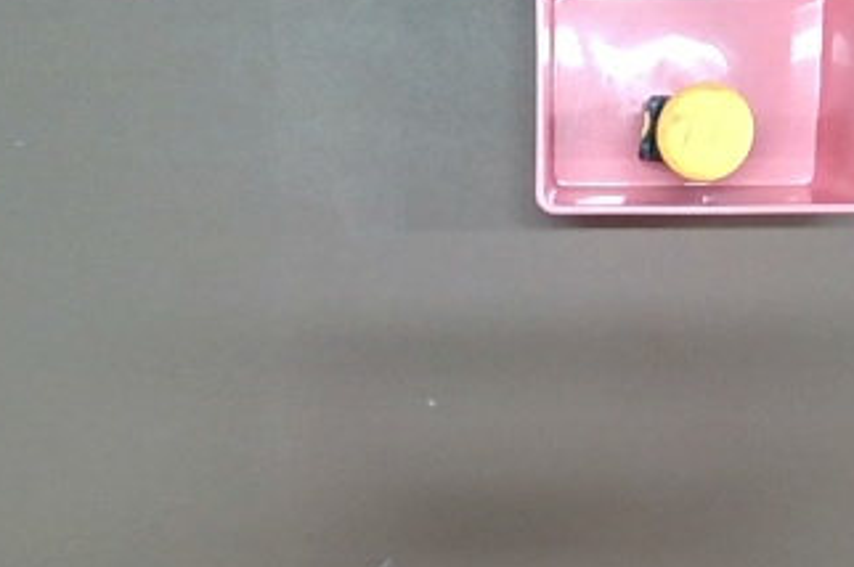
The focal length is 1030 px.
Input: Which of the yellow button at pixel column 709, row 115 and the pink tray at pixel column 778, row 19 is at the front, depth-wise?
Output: The yellow button.
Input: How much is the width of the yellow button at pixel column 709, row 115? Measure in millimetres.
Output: 39 mm.
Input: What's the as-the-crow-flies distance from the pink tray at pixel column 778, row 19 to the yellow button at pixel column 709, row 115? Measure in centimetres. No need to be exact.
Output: 10 cm.
